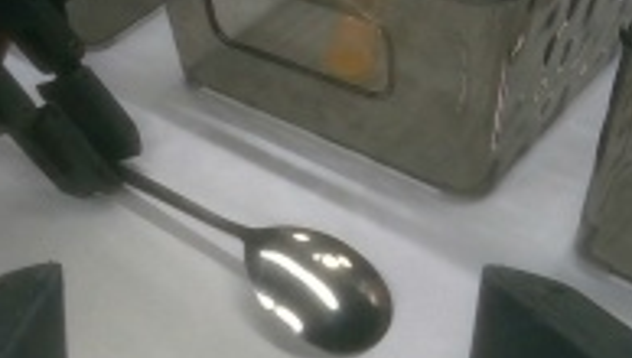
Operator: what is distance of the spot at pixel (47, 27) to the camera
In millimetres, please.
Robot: 253
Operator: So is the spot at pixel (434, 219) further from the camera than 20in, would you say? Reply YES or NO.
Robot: NO
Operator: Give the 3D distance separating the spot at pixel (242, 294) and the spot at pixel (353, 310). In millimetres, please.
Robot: 39
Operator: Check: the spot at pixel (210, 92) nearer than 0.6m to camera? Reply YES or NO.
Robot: YES
